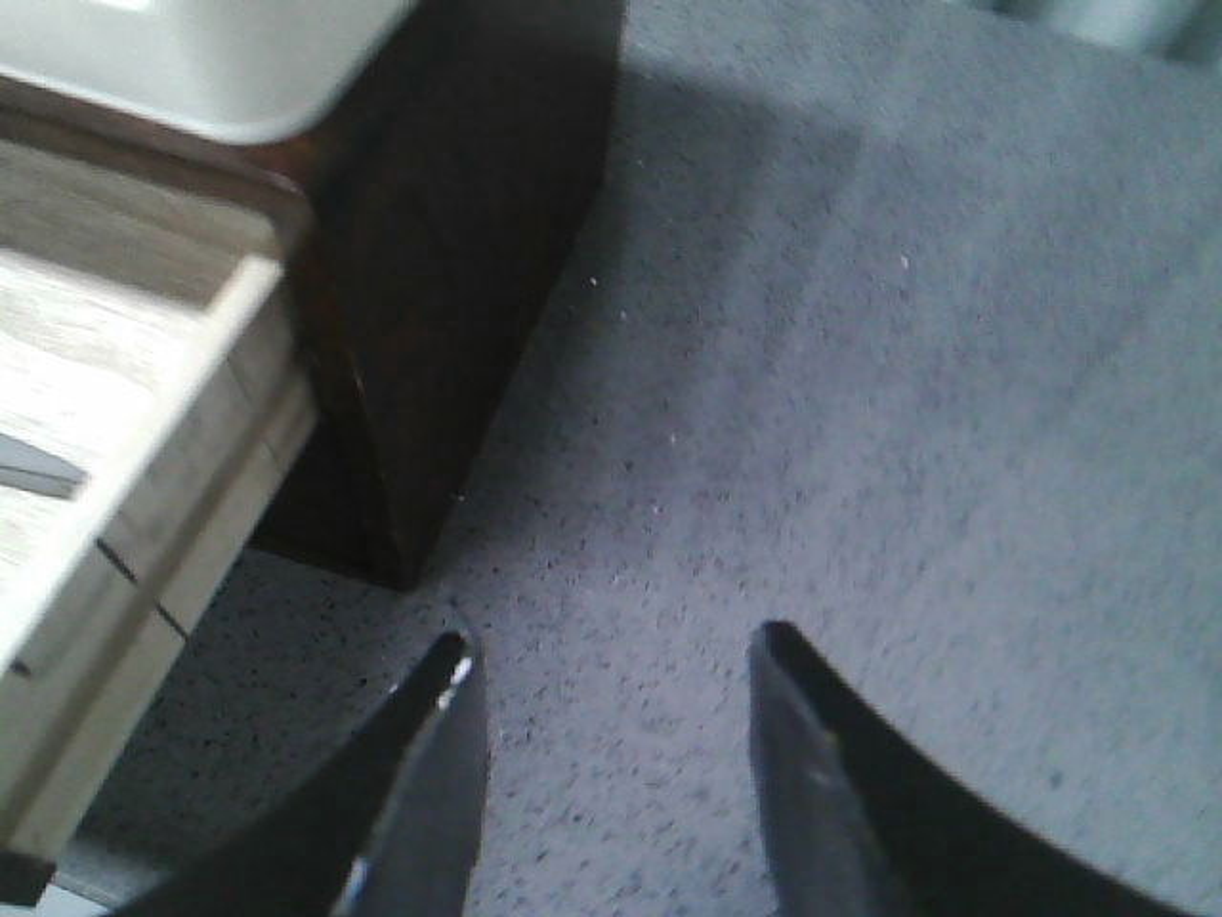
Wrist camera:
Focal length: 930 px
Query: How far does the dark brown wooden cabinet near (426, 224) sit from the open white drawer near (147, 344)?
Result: 9 cm
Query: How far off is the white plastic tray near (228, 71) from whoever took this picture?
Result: 18 cm
